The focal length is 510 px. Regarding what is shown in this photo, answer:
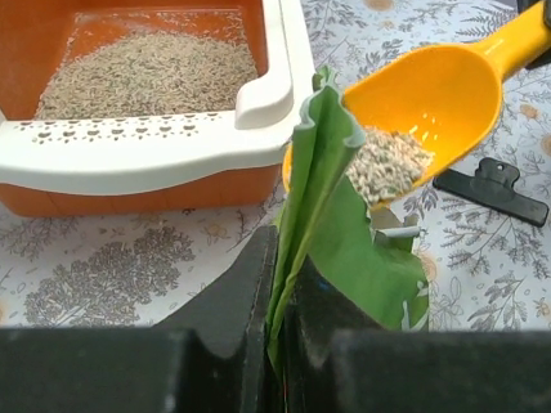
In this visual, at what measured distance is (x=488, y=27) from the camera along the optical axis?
0.63m

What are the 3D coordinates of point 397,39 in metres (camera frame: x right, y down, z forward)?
(0.149, -0.205, 0.605)

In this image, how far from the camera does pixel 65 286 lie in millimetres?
390

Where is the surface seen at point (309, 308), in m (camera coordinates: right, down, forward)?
(0.006, 0.017, 0.088)

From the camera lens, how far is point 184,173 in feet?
1.08

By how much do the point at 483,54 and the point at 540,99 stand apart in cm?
35.7

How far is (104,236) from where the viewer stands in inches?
16.48

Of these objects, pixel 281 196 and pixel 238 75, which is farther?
pixel 238 75

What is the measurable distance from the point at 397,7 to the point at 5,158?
0.52 meters

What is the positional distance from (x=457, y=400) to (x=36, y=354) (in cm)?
2.7

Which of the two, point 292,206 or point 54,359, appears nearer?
point 54,359

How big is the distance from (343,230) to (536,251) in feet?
1.05

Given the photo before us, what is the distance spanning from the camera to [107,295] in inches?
15.22

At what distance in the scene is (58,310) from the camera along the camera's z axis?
1.240ft

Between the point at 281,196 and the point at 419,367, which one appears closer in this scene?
the point at 419,367

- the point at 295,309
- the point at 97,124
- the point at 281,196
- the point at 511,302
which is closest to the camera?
the point at 295,309

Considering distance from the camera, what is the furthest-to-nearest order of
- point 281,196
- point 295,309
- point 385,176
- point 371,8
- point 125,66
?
point 371,8 > point 125,66 > point 281,196 > point 385,176 > point 295,309

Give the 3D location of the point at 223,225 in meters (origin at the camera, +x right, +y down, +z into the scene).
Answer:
(-0.044, 0.016, 0.428)

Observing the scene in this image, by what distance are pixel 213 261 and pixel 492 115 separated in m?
0.24

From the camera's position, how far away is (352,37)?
602 millimetres

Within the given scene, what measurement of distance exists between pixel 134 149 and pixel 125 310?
0.416ft

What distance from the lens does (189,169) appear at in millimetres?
328

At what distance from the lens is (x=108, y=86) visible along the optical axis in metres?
0.49
